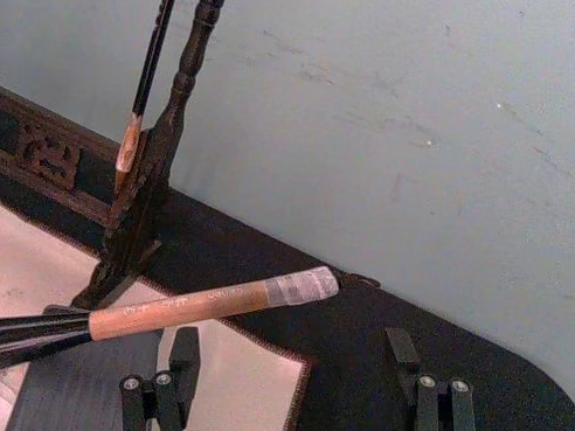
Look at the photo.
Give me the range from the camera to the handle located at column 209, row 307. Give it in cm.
about 17.3 centimetres
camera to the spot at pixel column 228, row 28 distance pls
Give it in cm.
about 41.8 centimetres
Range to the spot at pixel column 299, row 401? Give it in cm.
about 31.0 centimetres
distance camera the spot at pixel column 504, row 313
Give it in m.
about 0.463 metres
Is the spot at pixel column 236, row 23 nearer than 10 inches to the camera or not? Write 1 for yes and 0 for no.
0
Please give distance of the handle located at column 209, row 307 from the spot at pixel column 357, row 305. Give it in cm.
about 27.9 centimetres
